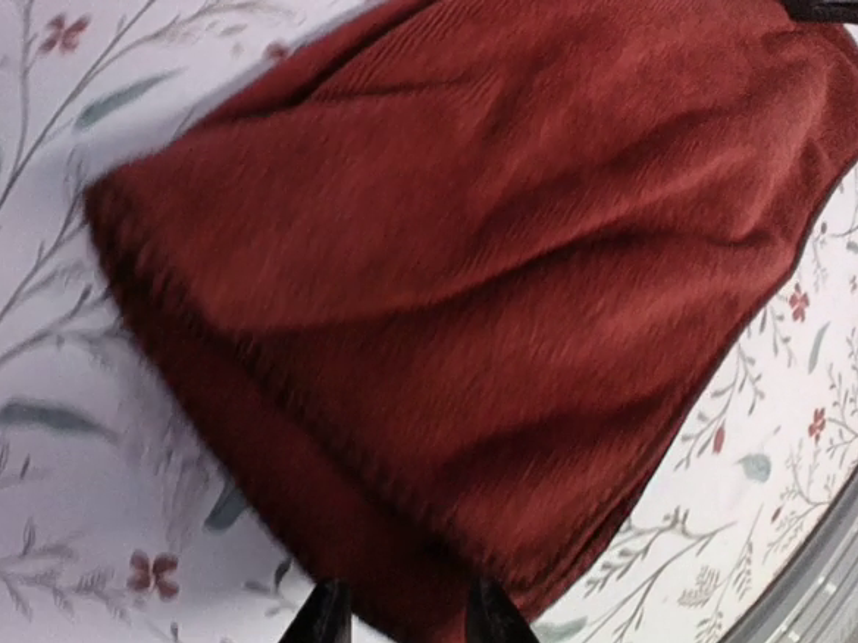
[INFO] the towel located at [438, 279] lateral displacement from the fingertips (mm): right by 6
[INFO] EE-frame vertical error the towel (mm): up by 54
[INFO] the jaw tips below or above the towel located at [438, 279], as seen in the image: below
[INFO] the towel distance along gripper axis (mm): 40
